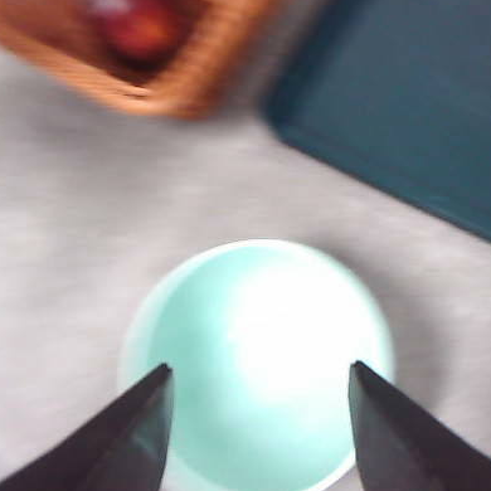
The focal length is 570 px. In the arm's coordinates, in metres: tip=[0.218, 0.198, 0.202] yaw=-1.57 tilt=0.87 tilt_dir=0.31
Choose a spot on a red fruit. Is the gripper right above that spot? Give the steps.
Red fruit: at (135, 14)
Where the gripper would land: (383, 457)
Offset right in the picture ~ -0.116 m
Offset up in the picture ~ 0.250 m
Picture right, in the arm's axes = (cos(yaw), sin(yaw)) = (cos(-1.57), sin(-1.57)) = (0.001, -1.000)
Picture up, in the arm's axes = (-sin(yaw), cos(yaw)) = (1.000, 0.001)
Move = offset right * picture right + offset up * picture up = -0.116 * (0.001, -1.000) + 0.250 * (1.000, 0.001) = (0.250, 0.116) m
Goal = tip + move = (0.218, 0.198) + (0.250, 0.116) = (0.468, 0.314) m
Distance to move = sqrt(0.250**2 + 0.116**2) = 0.276 m
Lined up (within 0.02 m)? 0.276 >= 0.02, so no
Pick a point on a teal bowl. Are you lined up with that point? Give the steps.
Teal bowl: at (261, 325)
Where the gripper would land: (383, 457)
Offset right in the picture ~ -0.060 m
Offset up in the picture ~ 0.070 m
Picture right, in the arm's axes = (cos(yaw), sin(yaw)) = (cos(-1.57), sin(-1.57)) = (0.001, -1.000)
Picture up, in the arm's axes = (-sin(yaw), cos(yaw)) = (1.000, 0.001)
Move = offset right * picture right + offset up * picture up = -0.060 * (0.001, -1.000) + 0.070 * (1.000, 0.001) = (0.070, 0.060) m
Goal = tip + move = (0.218, 0.198) + (0.070, 0.060) = (0.288, 0.258) m
Distance to move = sqrt(0.070**2 + 0.060**2) = 0.092 m
Lined up (within 0.02 m)? 0.092 >= 0.02, so no
